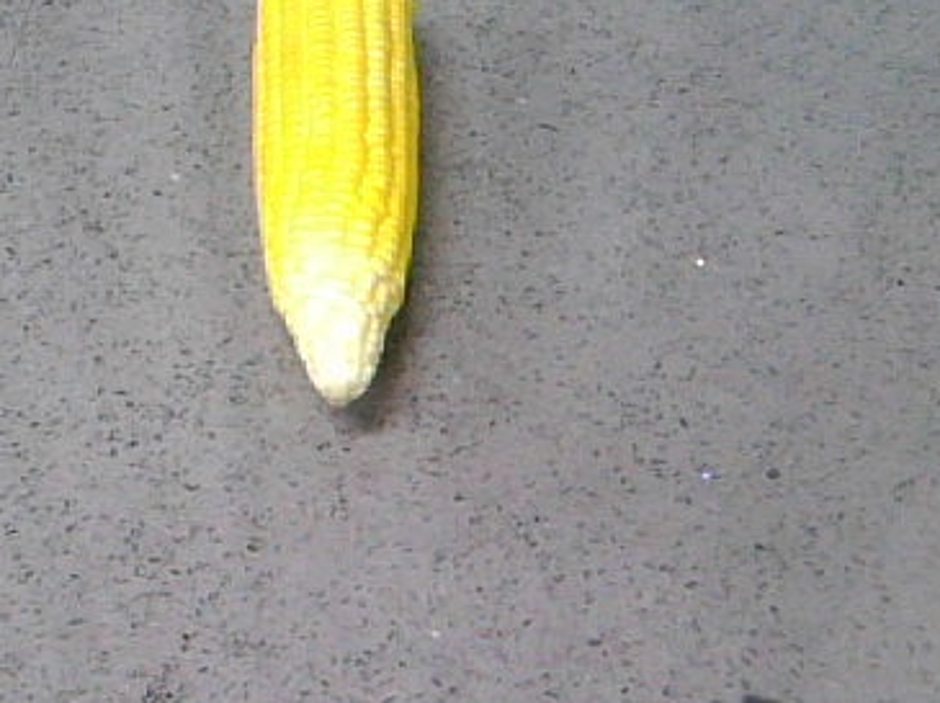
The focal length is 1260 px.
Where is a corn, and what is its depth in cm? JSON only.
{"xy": [336, 73], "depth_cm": 36.4}
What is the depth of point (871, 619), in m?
0.309
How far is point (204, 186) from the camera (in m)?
0.403
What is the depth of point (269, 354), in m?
0.361
